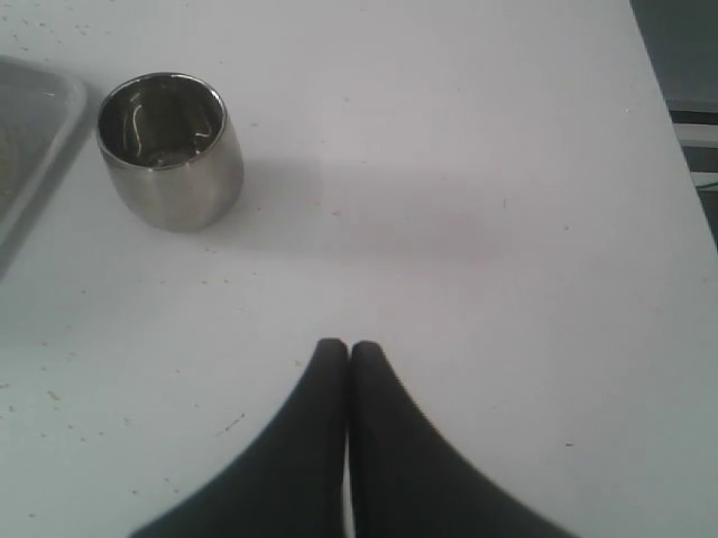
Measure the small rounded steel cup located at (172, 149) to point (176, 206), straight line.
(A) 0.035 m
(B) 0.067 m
B
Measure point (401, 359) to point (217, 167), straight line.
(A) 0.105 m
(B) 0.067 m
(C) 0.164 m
C
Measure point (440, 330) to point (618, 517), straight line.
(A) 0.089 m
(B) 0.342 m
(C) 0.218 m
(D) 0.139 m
D
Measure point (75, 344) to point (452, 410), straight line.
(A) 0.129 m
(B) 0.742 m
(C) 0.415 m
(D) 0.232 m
D
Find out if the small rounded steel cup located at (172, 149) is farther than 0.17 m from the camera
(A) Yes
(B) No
A
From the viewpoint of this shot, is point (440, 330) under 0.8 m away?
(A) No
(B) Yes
B
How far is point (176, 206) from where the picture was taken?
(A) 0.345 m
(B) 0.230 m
A
